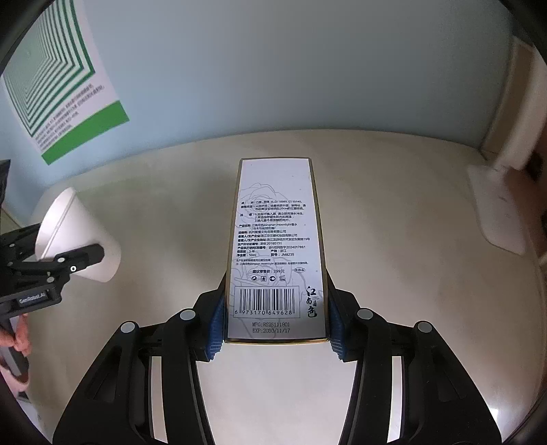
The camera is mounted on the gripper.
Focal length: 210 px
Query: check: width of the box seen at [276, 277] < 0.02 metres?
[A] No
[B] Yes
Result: A
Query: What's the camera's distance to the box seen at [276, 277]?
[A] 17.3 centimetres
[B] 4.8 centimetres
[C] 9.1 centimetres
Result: C
